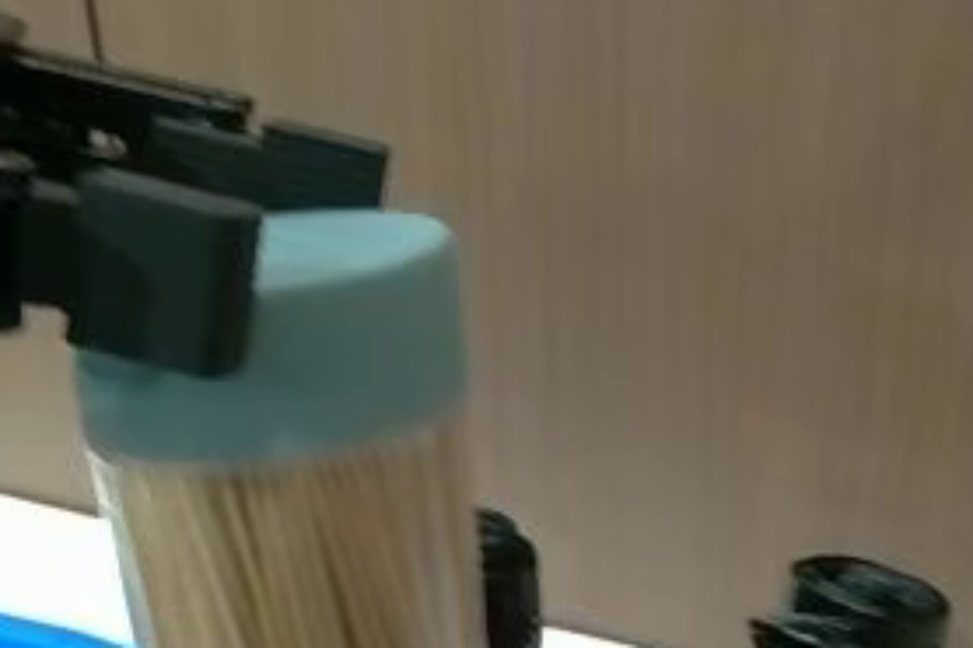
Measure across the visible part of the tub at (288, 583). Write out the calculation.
True size ≈ 4.6 cm
Edge pixels: (119, 568), (478, 539)
Size in pixels = sqrt((478 - 119)^2 + (568 - 539)^2) = 360 px
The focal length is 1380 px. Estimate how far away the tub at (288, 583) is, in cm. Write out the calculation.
Depth = focal length * true size / size in pixels = 1380 * 4.6 / 360 = 17.6 cm
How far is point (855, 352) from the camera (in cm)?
56.6
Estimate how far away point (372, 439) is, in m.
0.160
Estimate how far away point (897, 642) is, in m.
0.382
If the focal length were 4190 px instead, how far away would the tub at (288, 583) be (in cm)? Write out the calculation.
Depth = focal length * true size / size in pixels = 4190 * 4.6 / 360 = 53.5 cm
